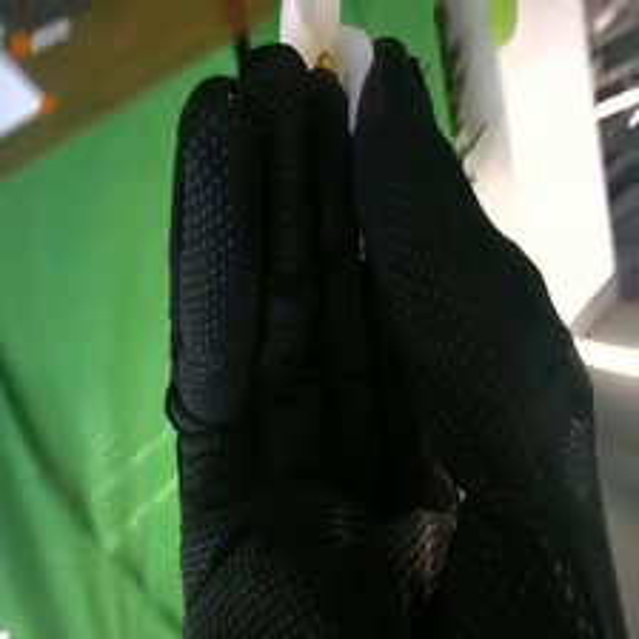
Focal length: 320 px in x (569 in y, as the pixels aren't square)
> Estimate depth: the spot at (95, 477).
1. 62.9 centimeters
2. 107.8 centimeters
2
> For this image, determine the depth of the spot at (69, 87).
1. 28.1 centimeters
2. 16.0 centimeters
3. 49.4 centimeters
1
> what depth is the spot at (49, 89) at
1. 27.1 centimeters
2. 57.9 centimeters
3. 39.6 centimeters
1
